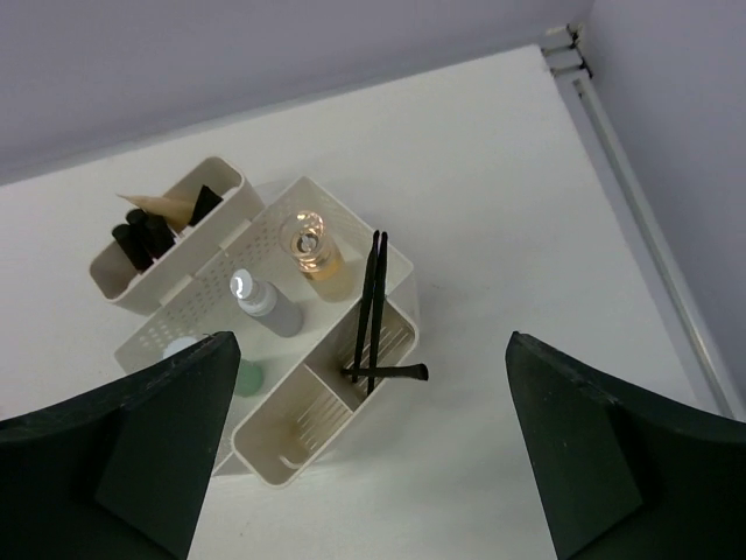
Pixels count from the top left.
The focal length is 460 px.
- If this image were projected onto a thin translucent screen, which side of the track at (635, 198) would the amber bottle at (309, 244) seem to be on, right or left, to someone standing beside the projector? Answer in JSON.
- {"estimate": "left"}
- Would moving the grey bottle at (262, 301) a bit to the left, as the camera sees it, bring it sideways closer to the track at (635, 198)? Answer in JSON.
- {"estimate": "no"}
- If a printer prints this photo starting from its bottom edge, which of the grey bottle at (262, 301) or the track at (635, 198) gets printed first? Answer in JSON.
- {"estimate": "the grey bottle"}
